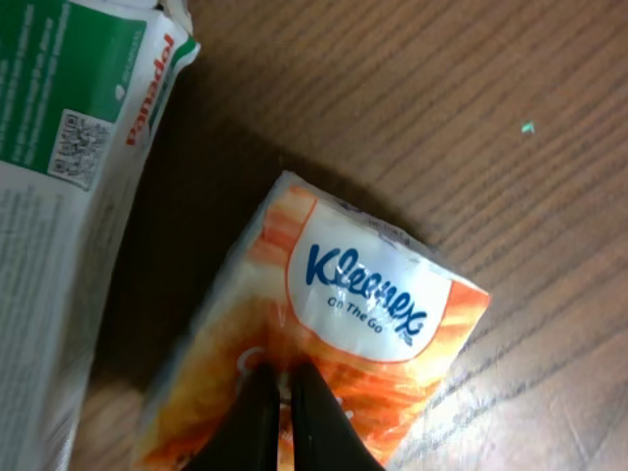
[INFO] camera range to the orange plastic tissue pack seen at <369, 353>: 0.088 m.
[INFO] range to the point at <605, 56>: 0.117 m.
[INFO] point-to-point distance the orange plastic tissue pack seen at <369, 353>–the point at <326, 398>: 0.016 m.
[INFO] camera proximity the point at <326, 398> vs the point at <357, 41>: The point at <326, 398>.
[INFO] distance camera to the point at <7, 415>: 0.086 m.
